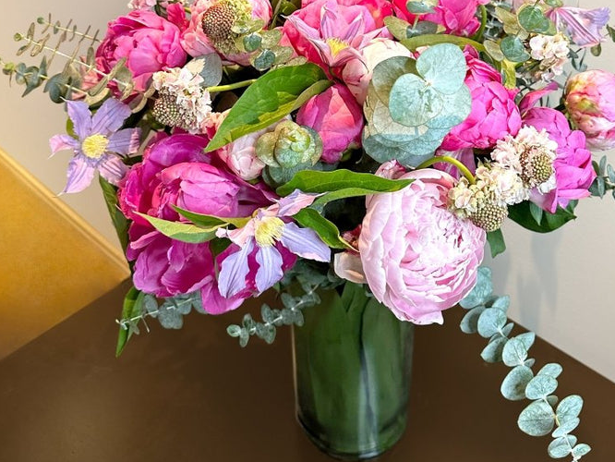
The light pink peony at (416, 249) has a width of 10 cm.
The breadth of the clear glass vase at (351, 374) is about 10 cm.
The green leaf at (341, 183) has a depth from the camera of 69 cm.
